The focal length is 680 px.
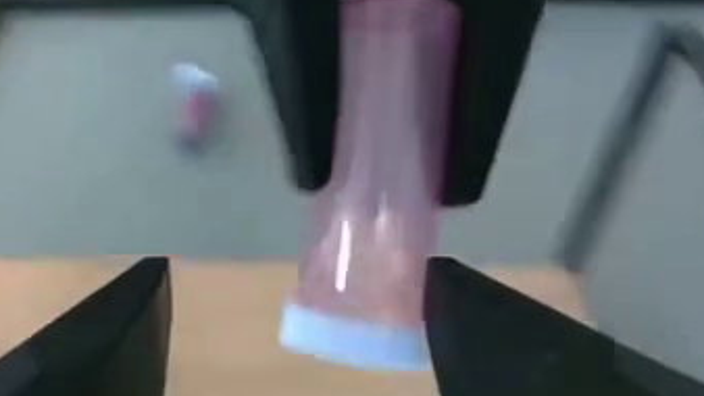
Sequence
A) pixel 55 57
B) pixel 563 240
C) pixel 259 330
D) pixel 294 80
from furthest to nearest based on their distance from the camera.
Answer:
pixel 55 57 → pixel 563 240 → pixel 259 330 → pixel 294 80

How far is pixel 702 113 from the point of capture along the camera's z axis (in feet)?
1.654

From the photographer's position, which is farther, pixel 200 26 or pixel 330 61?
pixel 200 26

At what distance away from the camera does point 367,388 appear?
0.955ft

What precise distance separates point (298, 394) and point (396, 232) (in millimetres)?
195

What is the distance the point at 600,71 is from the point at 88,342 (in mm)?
518

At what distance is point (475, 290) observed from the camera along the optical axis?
95 millimetres

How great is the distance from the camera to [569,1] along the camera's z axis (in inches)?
23.59

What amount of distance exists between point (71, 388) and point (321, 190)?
0.061 meters

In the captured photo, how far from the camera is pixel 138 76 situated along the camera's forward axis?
50.7 cm

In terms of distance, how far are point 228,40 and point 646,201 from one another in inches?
12.70

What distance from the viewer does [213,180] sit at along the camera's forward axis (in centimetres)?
43.4

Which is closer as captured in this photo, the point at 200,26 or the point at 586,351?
the point at 586,351

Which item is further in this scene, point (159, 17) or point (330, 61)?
point (159, 17)

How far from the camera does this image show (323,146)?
0.113 metres

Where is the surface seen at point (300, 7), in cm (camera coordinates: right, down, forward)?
(-0.8, -3.1, 10.8)

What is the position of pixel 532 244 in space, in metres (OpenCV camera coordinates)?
(0.101, 0.026, 0.413)

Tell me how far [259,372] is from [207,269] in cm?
6.1

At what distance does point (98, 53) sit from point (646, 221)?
412 mm

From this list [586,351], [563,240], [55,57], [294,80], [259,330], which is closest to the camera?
[586,351]

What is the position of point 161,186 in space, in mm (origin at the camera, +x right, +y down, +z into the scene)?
(-124, -7, 427)

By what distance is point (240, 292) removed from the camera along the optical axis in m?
0.319

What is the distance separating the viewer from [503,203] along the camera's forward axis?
1.426ft
